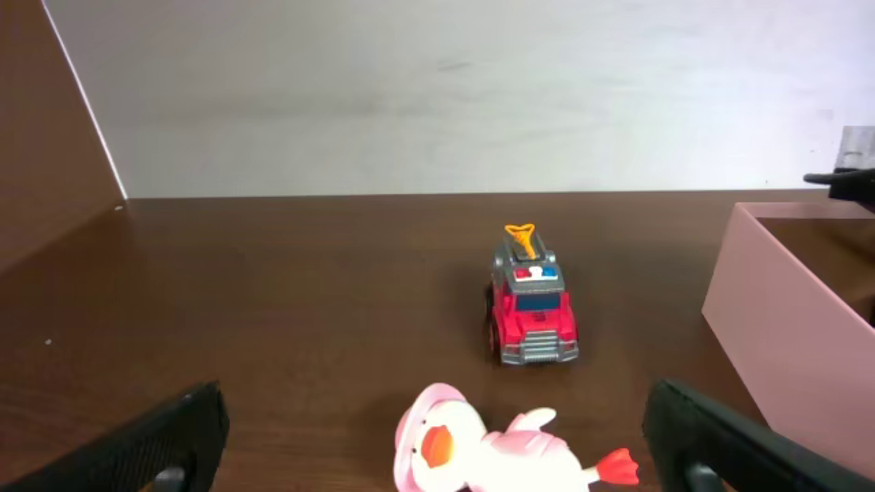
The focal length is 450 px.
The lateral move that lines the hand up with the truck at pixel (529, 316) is 2.6 inches right.
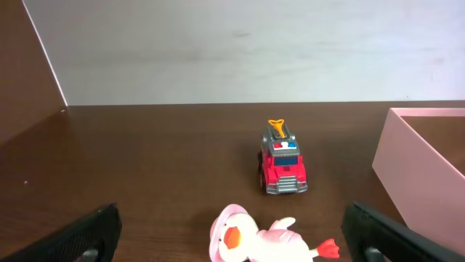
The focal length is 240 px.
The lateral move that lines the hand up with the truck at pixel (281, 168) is 2.6 inches right.
